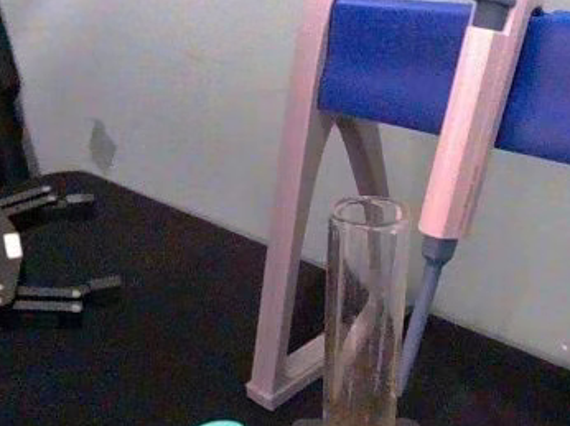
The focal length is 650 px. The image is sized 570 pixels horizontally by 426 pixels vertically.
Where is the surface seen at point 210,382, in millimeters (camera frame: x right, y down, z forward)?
(-55, 126, 482)

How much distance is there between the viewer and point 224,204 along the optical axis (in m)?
0.722

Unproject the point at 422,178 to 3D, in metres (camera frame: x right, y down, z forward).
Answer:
(0.111, -0.028, 0.520)

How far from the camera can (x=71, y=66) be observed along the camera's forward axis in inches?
33.63

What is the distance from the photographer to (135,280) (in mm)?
628

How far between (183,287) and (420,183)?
24.3cm

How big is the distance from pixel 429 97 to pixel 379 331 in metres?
0.243

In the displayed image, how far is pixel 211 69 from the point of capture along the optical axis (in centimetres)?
66.2

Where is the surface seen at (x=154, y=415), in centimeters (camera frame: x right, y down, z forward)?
(-9.0, 14.0, 45.0)

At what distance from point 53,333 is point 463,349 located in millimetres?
338

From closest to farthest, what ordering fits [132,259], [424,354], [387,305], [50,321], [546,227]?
[387,305] → [50,321] → [546,227] → [424,354] → [132,259]

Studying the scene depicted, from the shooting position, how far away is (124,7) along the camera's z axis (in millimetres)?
730

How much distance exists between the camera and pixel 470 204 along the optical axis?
1.033ft

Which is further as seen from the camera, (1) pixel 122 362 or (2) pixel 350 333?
(1) pixel 122 362

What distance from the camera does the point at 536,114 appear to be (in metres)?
0.303

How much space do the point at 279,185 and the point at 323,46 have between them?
91mm

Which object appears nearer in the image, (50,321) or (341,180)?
(50,321)

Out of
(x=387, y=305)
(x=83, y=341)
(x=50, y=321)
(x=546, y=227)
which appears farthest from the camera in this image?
(x=83, y=341)

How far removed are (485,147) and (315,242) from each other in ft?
1.114

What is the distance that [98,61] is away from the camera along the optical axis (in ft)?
2.648

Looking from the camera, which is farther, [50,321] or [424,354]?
[424,354]

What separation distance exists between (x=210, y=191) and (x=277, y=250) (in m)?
0.320

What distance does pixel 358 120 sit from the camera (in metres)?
0.434
